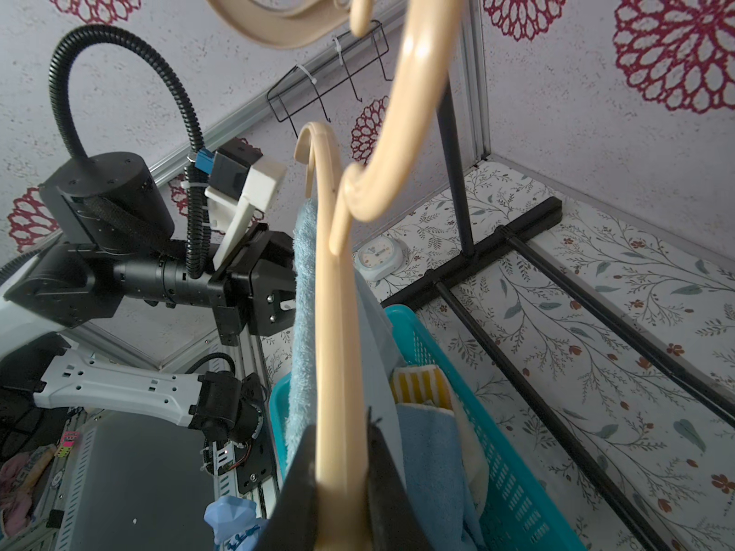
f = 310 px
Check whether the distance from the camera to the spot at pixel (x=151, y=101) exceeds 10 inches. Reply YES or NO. YES
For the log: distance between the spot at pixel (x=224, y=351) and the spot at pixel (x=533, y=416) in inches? 25.2
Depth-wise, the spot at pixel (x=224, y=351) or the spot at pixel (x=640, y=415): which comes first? spot at pixel (x=640, y=415)
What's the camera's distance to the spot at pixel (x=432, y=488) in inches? 13.3
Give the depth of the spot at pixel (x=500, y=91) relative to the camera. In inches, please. 27.8
